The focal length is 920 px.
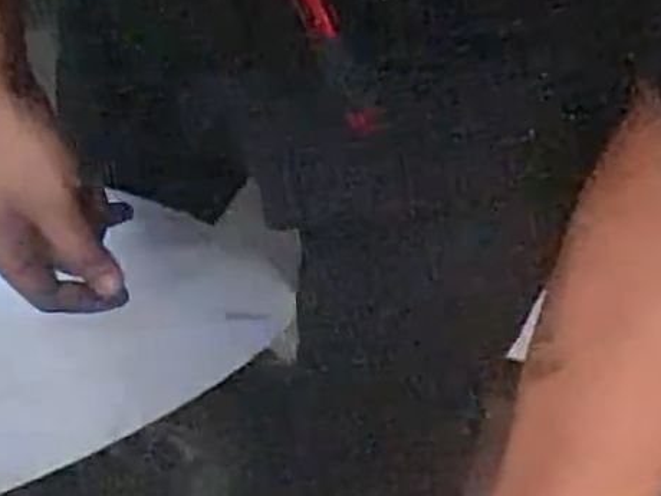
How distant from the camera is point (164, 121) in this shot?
49.9cm

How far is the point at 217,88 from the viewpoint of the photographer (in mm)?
501

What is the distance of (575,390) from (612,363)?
0.02 meters

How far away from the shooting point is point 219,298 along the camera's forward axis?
653mm

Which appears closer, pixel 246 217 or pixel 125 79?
pixel 125 79

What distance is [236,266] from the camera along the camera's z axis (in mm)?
658

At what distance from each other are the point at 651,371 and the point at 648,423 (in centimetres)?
2.0

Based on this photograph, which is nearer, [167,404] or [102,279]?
[102,279]

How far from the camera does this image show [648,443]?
36.3cm

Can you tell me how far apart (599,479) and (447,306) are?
22.7cm

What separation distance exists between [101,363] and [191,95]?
0.21 meters

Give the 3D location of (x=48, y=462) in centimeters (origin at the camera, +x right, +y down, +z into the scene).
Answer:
(-18.5, 14.1, 58.3)

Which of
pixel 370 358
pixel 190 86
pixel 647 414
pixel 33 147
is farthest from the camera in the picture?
pixel 370 358

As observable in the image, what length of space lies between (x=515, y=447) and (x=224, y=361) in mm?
307

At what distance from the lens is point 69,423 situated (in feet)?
1.95

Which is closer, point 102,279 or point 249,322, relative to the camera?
point 102,279

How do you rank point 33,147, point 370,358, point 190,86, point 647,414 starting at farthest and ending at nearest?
point 370,358 > point 190,86 > point 33,147 > point 647,414

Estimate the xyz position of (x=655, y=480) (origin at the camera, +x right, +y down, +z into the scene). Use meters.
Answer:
(0.125, 0.091, 0.364)

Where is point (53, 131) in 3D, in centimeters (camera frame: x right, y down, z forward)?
(-13.8, -5.8, 45.0)

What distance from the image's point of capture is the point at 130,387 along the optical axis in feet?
2.04

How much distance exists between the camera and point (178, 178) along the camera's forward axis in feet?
1.69

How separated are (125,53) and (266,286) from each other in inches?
9.22

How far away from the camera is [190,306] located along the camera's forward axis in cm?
64.3
